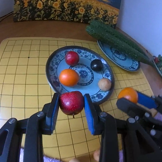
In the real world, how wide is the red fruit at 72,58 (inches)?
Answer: about 1.1 in
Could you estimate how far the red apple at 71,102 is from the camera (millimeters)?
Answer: about 103 mm
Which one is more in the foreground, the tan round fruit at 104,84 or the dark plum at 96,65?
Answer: the tan round fruit
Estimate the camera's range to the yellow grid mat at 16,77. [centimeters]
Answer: about 16.2 cm
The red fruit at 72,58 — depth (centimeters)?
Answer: about 18.6 cm
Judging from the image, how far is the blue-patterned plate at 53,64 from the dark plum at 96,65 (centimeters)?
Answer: about 9.1 cm
